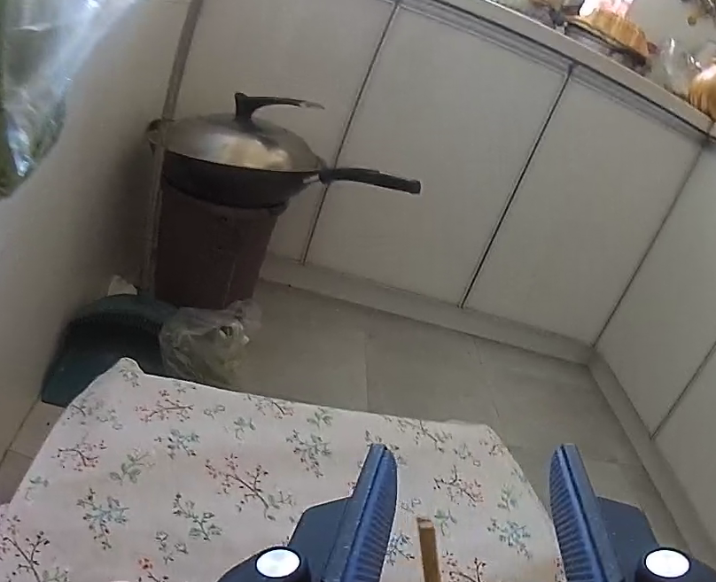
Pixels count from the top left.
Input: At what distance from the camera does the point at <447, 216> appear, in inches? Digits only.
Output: 48.5
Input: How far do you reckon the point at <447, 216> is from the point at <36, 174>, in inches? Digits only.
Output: 34.6
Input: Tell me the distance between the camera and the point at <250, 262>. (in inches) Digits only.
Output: 40.6
